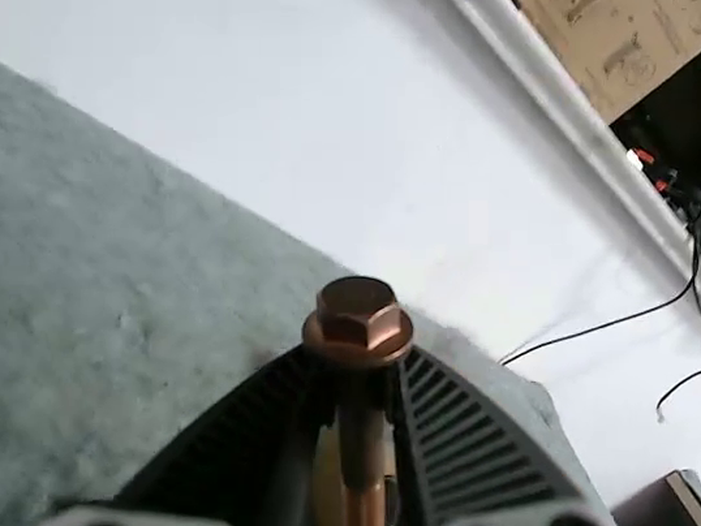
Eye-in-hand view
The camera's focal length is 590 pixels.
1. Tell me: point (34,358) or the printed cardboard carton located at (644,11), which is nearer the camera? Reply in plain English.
Looking at point (34,358) and the printed cardboard carton located at (644,11), what sits nearer the lens is point (34,358).
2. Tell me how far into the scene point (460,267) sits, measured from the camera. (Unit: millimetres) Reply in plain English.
The range from the camera to point (460,267) is 619 millimetres.
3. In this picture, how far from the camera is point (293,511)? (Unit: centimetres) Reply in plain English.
The distance between the lens and point (293,511) is 9.2 centimetres.
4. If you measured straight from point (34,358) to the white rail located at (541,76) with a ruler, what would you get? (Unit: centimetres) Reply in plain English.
The straight-line distance between point (34,358) and the white rail located at (541,76) is 39.9 centimetres.
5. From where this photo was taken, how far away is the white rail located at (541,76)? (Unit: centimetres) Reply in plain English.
The camera is separated from the white rail located at (541,76) by 46.1 centimetres.
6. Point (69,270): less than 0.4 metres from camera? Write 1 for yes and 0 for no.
1
